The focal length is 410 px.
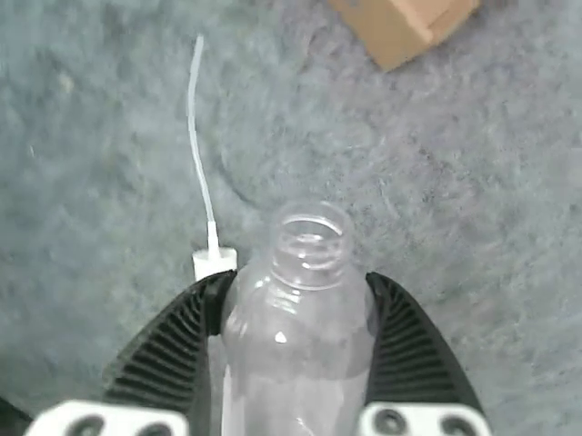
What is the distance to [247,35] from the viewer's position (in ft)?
0.71

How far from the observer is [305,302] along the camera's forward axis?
121 mm

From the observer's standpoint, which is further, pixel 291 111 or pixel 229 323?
pixel 291 111

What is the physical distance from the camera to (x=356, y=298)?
0.12 meters

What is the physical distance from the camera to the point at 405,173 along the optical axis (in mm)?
236

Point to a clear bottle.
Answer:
(305, 310)

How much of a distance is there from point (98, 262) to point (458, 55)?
22.9 centimetres

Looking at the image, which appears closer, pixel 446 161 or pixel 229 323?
pixel 229 323

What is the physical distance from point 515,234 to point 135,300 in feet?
0.74

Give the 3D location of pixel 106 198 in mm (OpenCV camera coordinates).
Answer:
(-102, -11, 218)

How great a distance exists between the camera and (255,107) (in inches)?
8.72

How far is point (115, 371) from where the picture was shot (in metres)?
0.09

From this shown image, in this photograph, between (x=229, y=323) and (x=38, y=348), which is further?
(x=38, y=348)

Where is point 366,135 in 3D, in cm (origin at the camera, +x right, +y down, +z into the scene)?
(3.8, -4.7, 23.0)

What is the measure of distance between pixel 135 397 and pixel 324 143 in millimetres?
172

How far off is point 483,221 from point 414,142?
6.5 centimetres

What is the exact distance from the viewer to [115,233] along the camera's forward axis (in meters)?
0.22

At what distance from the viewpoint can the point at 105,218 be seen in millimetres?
220
